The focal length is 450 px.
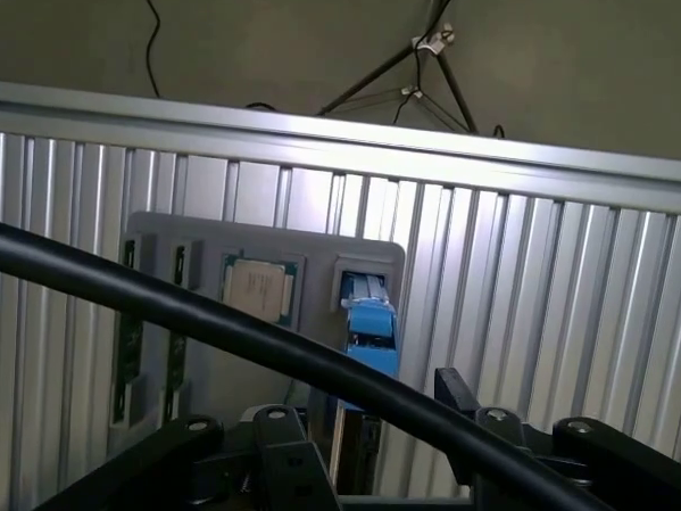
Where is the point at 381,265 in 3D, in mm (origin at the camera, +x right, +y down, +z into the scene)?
(28, 7, 307)

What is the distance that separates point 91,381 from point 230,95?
946 mm

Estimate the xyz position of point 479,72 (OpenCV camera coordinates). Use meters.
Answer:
(0.348, -0.460, 1.123)

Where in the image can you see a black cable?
(207, 321)

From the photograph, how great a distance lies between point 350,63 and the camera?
112.9 centimetres

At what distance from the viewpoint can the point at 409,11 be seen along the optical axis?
1.12 metres

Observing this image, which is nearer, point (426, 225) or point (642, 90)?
point (426, 225)

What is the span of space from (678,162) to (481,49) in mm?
930

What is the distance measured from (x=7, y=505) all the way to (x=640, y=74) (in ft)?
4.68

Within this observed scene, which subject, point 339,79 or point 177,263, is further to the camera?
point 339,79

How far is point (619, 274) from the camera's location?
1.060 feet

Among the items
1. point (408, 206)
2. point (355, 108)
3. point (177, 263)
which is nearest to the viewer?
point (177, 263)

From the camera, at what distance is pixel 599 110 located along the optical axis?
1112 mm

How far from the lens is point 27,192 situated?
0.34 m

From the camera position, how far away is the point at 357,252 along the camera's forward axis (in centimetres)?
32.3

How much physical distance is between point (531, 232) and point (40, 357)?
1.293 ft

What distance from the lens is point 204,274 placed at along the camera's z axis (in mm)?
319

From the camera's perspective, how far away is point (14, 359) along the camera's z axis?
0.36 m
